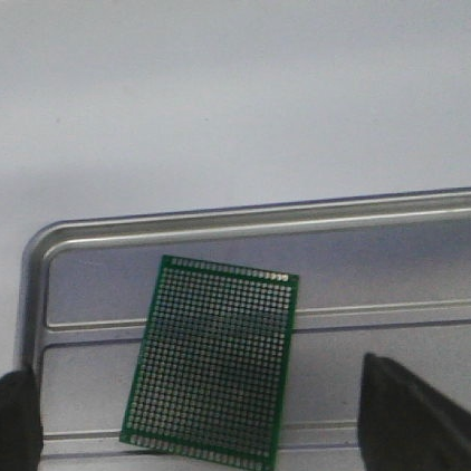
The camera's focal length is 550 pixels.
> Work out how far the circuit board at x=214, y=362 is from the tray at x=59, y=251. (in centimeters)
9 centimeters.
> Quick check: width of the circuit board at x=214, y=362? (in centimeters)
6 centimeters.
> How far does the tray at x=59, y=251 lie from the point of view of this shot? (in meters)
0.25 meters.
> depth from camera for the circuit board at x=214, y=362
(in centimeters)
22 centimeters.
